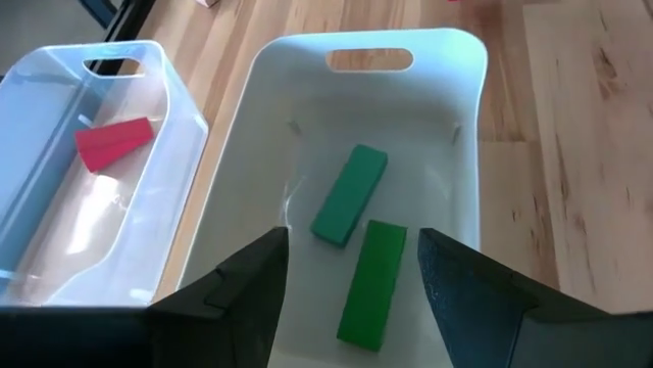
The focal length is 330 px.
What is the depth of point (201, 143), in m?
0.293
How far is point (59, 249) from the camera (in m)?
0.272
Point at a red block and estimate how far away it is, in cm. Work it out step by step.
Location: (105, 142)
Endpoints: (112, 125), (119, 159)
Span in pixels = sqrt((119 - 112)^2 + (159 - 125)^2) = 35 px
Real span ≈ 3.2 cm
Depth = focal length * real span / span in pixels = 330 * 3.2 / 35 = 30.2 cm
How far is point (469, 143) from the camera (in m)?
0.196
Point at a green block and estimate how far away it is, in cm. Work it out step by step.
Location: (361, 328)
Endpoints: (357, 346), (388, 224)
Span in pixels = sqrt((388 - 357)^2 + (346 - 224)^2) = 126 px
Real span ≈ 7.5 cm
Depth = focal length * real span / span in pixels = 330 * 7.5 / 126 = 19.6 cm
